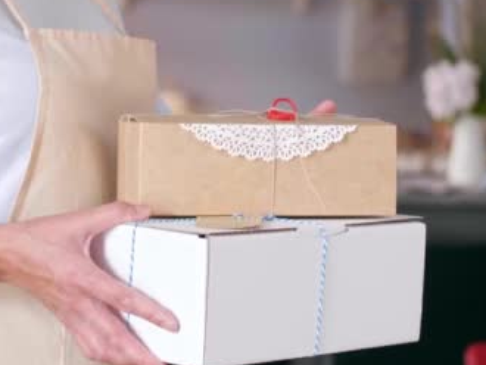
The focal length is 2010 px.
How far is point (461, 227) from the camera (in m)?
3.73
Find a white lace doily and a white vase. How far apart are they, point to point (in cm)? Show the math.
White lace doily: at (270, 139), depth ≈ 175.6 cm
White vase: at (467, 153), depth ≈ 451.3 cm
Offset in the image plane ≈ 41.7 cm
Depth offset = 451.3 − 175.6 = 275.7 cm
Distance = √(offset in the image plane² + depth offset²) = √(41.7² + 275.7²) = 278.8 cm
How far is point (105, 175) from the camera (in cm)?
186.7
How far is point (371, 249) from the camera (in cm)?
174.9
